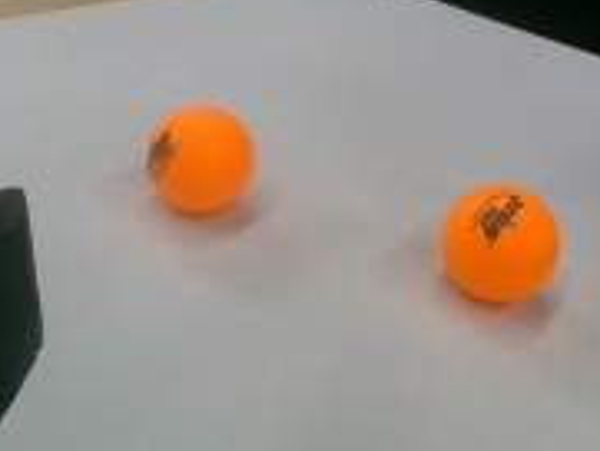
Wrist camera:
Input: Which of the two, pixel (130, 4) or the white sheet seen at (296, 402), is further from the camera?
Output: Pixel (130, 4).
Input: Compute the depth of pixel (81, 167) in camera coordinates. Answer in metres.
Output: Approx. 0.287 meters.
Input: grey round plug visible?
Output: No.
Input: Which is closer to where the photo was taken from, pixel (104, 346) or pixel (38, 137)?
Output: Pixel (104, 346).
